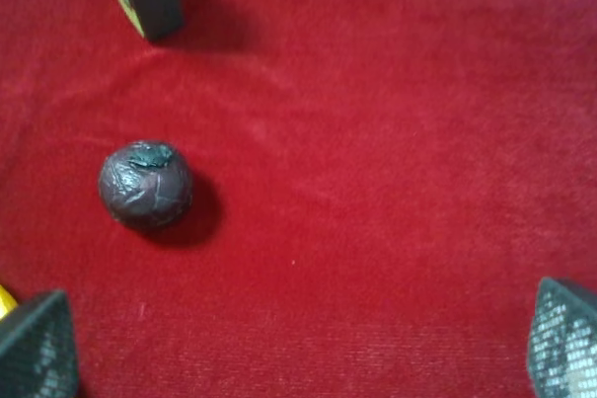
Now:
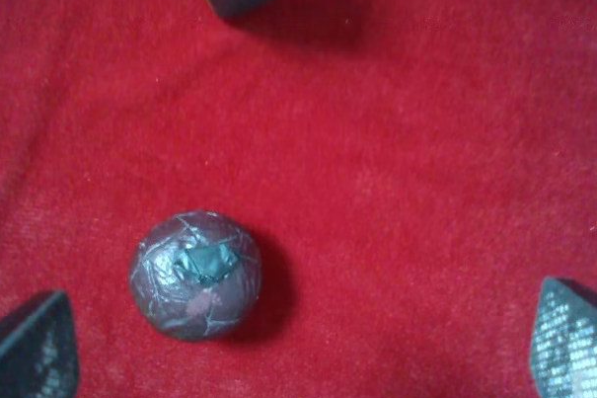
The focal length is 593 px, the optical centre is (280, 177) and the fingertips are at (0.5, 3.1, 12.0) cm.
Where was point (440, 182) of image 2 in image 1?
[310, 120]
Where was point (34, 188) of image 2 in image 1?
[23, 164]
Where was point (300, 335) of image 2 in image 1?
[228, 234]
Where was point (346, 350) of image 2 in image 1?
[263, 242]
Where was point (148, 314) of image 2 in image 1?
[113, 199]
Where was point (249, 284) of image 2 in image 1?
[182, 173]
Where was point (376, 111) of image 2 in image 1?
[260, 84]
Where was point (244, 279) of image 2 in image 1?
[179, 170]
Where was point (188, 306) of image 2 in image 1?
[141, 184]
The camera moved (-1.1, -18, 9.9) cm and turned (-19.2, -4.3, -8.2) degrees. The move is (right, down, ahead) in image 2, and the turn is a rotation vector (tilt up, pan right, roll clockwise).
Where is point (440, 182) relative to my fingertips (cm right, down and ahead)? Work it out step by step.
Same point in image 1: (310, 120)
Lens distortion: small
Without the rotation = (310, 120) rotated by (19.2, 4.3, 8.2) degrees = (384, -87)
Shift in y = -87 − 182 = -269 px
Pixels from centre = -87 − 177 = -264 px
Depth = (focal length × move down − pixels from centre × move ahead) / shift = (593 × (-18) − (-264) × 9.9) / (-269) = (-10674 − (-2613.6)) / (-269) = -8060.4 / (-269) = 30.0 cm
Right of the camera = (x − centre x) × depth / focal length = (440 − 280) × 30.0 / 593 = 8.1 cm
Down from the camera = (y − centre y) × depth / focal length = (182 − 177) × 30.0 / 593 = 0.3 cm
From the fingertips = (right, down, depth) − fingertips = (8.1, 0.3, 30.0) − (0.5, 3.1, 12.0) = (7.6, -2.8, 18.0) cm
If I closed now, would that point be between the fingertips? no
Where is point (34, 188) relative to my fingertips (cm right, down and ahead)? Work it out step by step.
Same point in image 1: (23, 164)
Lens distortion: small
Without the rotation = (23, 164) rotated by (19.2, 4.3, 8.2) degrees = (77, -76)
Shift in y = -76 − 188 = -264 px
Pixels from centre = -76 − 177 = -253 px
Depth = (focal length × move down − pixels from centre × move ahead) / shift = (593 × (-18) − (-253) × 9.9) / (-264) = (-10674 − (-2504.7)) / (-264) = -8169.3 / (-264) = 30.9 cm
Right of the camera = (x − centre x) × depth / focal length = (34 − 280) × 30.9 / 593 = -12.8 cm
Down from the camera = (y − centre y) × depth / focal length = (188 − 177) × 30.9 / 593 = 0.6 cm
From the fingertips = (right, down, depth) − fingertips = (-12.8, 0.6, 30.9) − (0.5, 3.1, 12.0) = (-13.3, -2.5, 18.9) cm
If I closed now, would that point be between the fingertips? no
